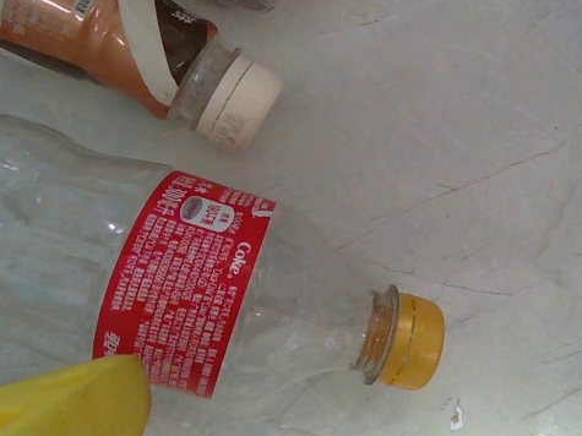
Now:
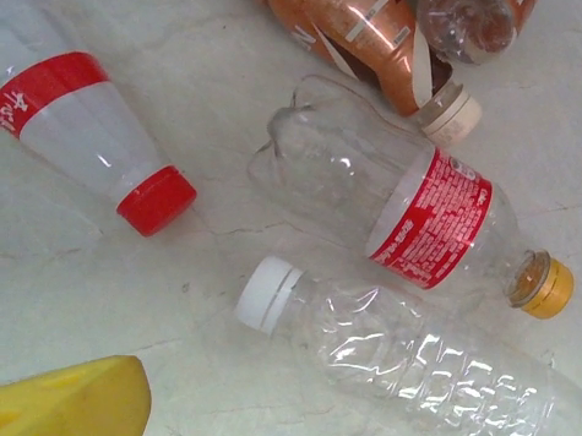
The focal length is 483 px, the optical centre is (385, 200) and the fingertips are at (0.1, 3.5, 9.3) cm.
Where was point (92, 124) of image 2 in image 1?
out of view
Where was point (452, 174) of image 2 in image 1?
[179, 233]
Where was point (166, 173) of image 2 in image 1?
out of view
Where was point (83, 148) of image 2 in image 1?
out of view
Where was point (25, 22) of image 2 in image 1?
out of view
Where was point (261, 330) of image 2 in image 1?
out of view
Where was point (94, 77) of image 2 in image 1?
out of view
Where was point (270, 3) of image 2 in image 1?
out of view
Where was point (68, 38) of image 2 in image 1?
out of view
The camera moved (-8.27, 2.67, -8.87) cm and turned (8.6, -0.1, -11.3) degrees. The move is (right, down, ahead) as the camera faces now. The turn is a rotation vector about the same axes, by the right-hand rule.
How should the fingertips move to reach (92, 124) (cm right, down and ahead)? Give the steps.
In image 1: out of view, so can't triangulate
Depth by eye: about 19.0 cm
Right of the camera = (x - centre x) * depth / focal length = (92 - 385) * 19.0 / 483 = -11.5 cm
Down from the camera = (y - centre y) * depth / focal length = (124 - 200) * 19.0 / 483 = -3.0 cm
Offset = (right, down, depth) - fingertips = (-11.5, -3.0, 19.0) - (0.1, 3.5, 9.3) = (-11.6, -6.5, 9.7) cm
Between the fingers? no
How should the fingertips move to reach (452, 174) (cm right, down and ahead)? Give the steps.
In image 1: (179, 233)
Lens distortion: small
Without the rotation = (179, 233) rotated by (-8.6, 0.1, 11.3) degrees = (167, 265)
Disparity in x = 167 - 452 = -285 px
Pixels from centre = 167 - 385 = -218 px
Depth = (focal length * move right - pixels from centre * move ahead) / disparity = (483 * (-8.27) - (-218) * (-8.87)) / (-285) = (-3994.41 - 1933.66) / (-285) = -5928.07 / (-285) = 20.8 cm
Right of the camera = (x - centre x) * depth / focal length = (452 - 385) * 20.8 / 483 = 2.9 cm
Down from the camera = (y - centre y) * depth / focal length = (174 - 200) * 20.8 / 483 = -1.1 cm
Offset = (right, down, depth) - fingertips = (2.9, -1.1, 20.8) - (0.1, 3.5, 9.3) = (2.8, -4.6, 11.5) cm
Between the fingers? no
